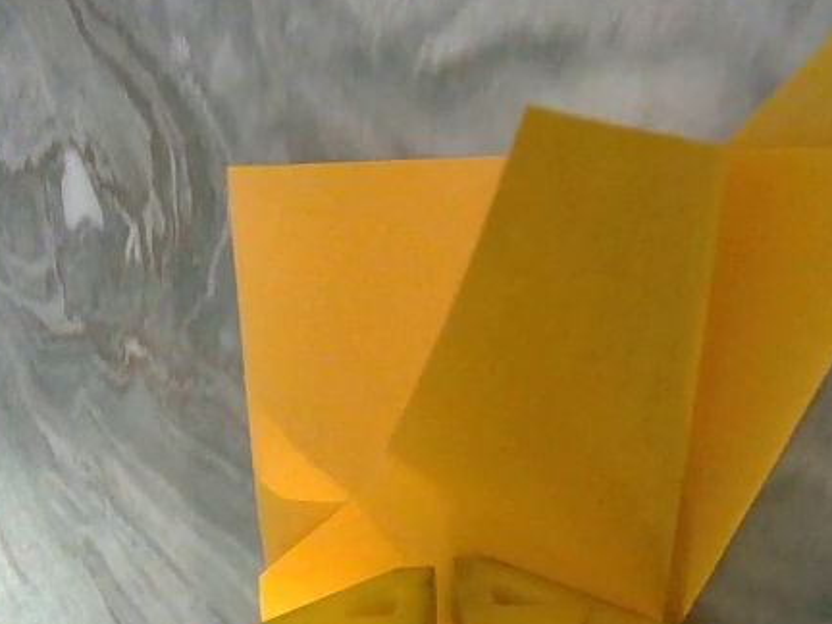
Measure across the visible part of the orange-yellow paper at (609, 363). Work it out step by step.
Actual size ≈ 4.9 cm
Endpoints: (590, 121), (629, 605)
Size in pixels = √((629 − 590)² + (605 − 121)²) = 486 px
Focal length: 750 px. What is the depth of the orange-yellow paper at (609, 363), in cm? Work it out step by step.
Distance from the camera = focal length × actual size / size in pixels = 750 × 4.9 / 486 = 7.6 cm
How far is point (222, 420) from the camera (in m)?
0.14
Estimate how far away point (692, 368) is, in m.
0.07
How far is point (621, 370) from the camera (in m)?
0.07
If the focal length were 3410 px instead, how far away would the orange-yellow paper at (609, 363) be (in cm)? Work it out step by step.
Distance from the camera = focal length × actual size / size in pixels = 3410 × 4.9 / 486 = 34.4 cm
